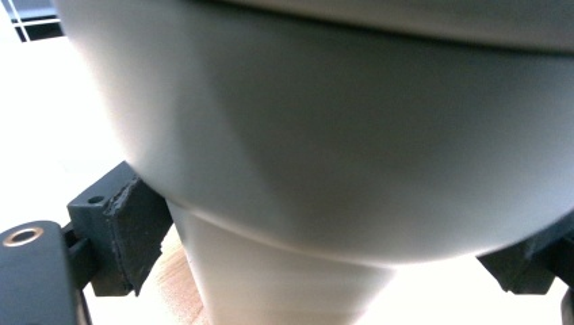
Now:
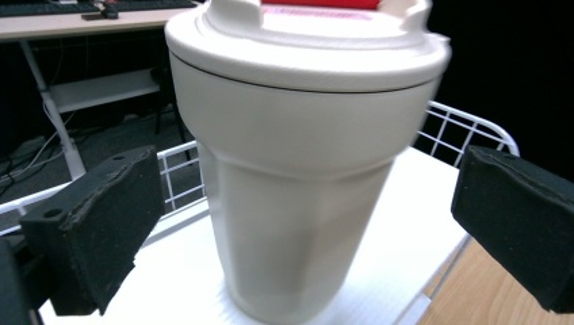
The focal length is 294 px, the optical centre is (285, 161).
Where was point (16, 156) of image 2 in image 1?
out of view
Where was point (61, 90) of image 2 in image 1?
out of view
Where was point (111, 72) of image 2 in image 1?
out of view
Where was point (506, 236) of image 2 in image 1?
on the gripper
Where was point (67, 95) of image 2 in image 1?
out of view
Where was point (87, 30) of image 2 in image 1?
out of view
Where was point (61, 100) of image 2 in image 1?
out of view
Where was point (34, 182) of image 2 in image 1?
out of view
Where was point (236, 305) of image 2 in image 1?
out of view
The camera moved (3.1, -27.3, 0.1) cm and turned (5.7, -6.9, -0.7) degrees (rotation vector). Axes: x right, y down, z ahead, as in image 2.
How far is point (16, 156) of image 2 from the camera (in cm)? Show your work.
In image 1: out of view, so can't triangulate
Depth by eye ≈ 160.2 cm
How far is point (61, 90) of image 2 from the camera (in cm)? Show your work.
In image 1: out of view, so can't triangulate
Depth by eye ≈ 155.7 cm
